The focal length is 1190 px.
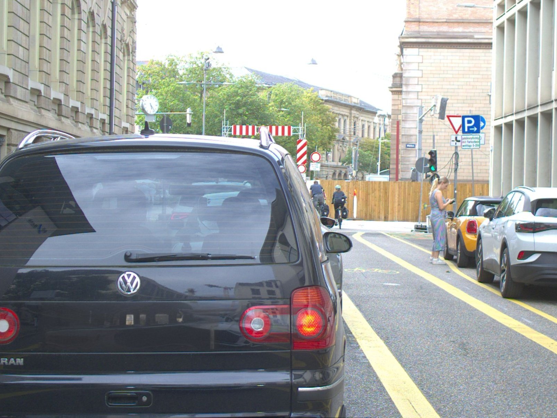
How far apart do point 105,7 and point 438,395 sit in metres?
35.2

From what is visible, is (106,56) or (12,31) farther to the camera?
(106,56)

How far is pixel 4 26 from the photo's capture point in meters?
26.9

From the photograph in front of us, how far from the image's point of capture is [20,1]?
2908cm

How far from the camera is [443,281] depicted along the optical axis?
19.8m

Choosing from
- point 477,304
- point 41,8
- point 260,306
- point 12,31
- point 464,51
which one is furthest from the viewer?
point 464,51

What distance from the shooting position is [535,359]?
10907mm

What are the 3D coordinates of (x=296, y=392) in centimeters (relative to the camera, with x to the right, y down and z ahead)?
(7, 73, 478)

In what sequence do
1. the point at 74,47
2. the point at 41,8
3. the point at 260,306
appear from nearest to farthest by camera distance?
1. the point at 260,306
2. the point at 41,8
3. the point at 74,47

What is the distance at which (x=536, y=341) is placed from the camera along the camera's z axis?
12.3 meters

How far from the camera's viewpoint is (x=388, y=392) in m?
8.89

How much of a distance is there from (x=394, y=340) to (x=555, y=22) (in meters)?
27.0

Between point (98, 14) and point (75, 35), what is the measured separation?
4.42 m

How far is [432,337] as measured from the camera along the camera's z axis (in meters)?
12.3

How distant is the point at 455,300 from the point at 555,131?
21.6 meters

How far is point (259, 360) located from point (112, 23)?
135ft

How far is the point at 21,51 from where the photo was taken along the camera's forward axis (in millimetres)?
29115

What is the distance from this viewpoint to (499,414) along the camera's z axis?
820cm

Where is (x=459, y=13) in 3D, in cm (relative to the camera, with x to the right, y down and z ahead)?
(974, -1043, 6429)

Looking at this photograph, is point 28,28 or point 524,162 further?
point 524,162

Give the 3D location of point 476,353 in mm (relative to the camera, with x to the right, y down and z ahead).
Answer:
(1852, 1343, 11156)

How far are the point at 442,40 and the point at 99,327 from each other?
6082 cm

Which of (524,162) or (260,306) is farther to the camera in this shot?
(524,162)
